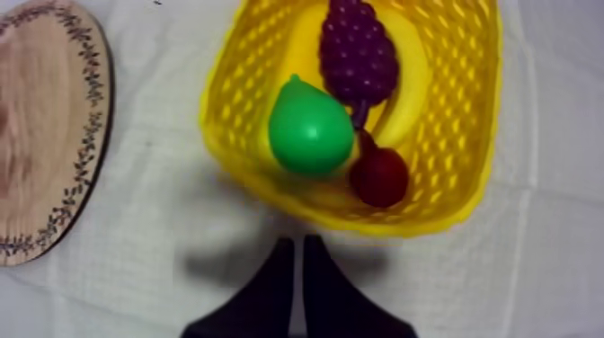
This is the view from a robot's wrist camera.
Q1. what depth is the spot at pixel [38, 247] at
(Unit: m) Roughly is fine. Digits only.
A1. 0.25

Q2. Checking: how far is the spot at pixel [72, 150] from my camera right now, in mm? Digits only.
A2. 267

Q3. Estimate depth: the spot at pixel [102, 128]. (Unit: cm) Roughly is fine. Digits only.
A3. 27

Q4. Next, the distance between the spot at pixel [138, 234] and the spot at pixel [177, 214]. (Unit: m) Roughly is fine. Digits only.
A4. 0.04

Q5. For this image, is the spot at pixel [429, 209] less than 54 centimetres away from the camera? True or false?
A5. true

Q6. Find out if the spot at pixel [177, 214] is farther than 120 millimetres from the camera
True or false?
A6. true

